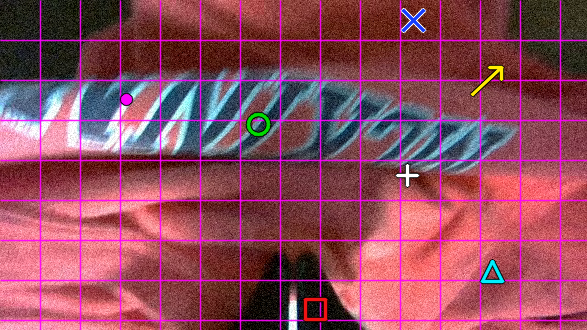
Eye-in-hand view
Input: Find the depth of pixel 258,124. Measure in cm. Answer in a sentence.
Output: The distance between the lens and pixel 258,124 is 9.6 cm.
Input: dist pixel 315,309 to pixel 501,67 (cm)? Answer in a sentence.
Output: distance from pixel 315,309 to pixel 501,67 is roughly 13.1 cm
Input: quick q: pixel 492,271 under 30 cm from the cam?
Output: yes
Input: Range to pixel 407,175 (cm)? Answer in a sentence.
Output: The image puts pixel 407,175 at a depth of 11.6 cm.
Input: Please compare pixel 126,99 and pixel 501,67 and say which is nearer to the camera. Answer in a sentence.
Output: In the comparison between pixel 126,99 and pixel 501,67, the closer to the camera is pixel 126,99.
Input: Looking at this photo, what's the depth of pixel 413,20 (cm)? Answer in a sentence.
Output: The camera's distance to pixel 413,20 comes out to 12.4 cm.
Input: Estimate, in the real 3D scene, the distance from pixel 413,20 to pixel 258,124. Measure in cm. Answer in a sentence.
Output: The distance separating pixel 413,20 and pixel 258,124 is roughly 8.3 cm.
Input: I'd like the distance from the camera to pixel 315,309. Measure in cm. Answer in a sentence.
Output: From the look of it, pixel 315,309 is 6.0 cm from the camera.
